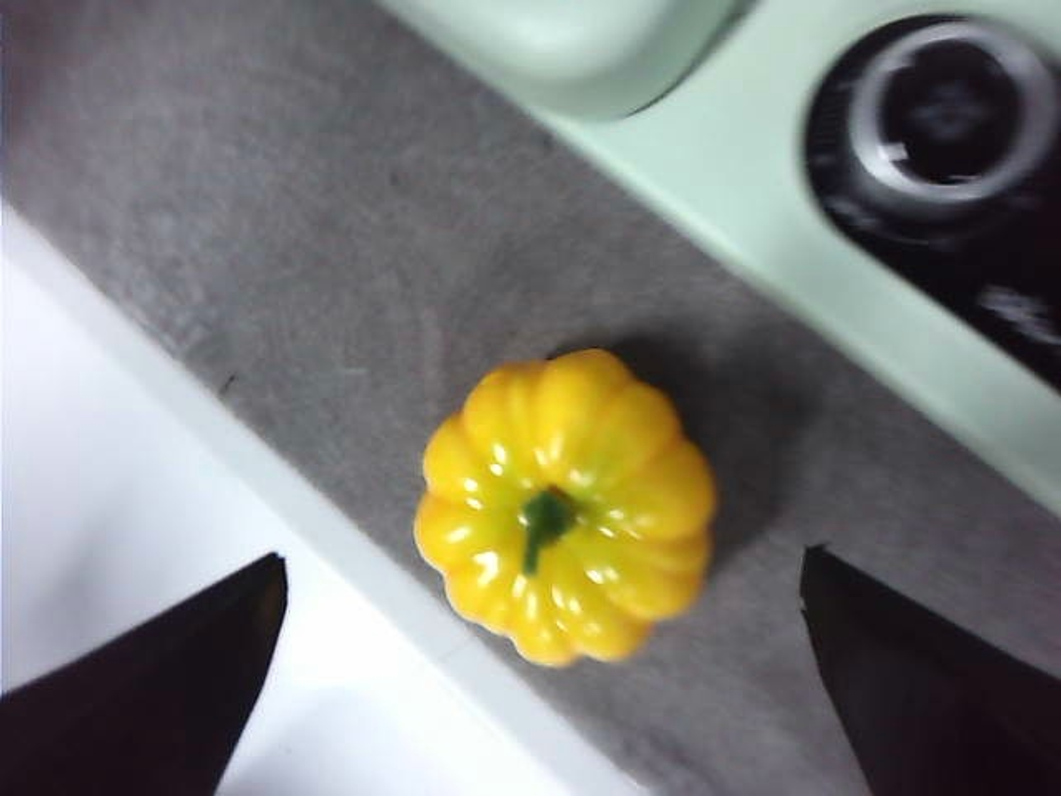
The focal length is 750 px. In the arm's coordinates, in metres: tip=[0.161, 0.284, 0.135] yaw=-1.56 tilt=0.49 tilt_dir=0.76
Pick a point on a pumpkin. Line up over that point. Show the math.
Pumpkin: pixel (564, 504)
Where the gripper would land: (633, 513)
Error right in the image ≈ -0.017 m
Error up in the image ≈ 0.001 m
Image right, in the arm's axes = (cos(yaw), sin(yaw)) = (cos(-1.56), sin(-1.56)) = (0.011, -1.000)
Image up, in the arm's axes = (-sin(yaw), cos(yaw)) = (1.000, 0.011)
Move = error right × image right + error up × image up = -0.017 × (0.011, -1.000) + 0.001 × (1.000, 0.011) = (0.001, 0.017) m
Goal = tip + move = (0.161, 0.284) + (0.001, 0.017) = (0.162, 0.301) m
Length of the move = √(0.001² + 0.017²) = 0.017 m
Lined up already (within 0.02 m)? 0.017 < 0.02, so yes
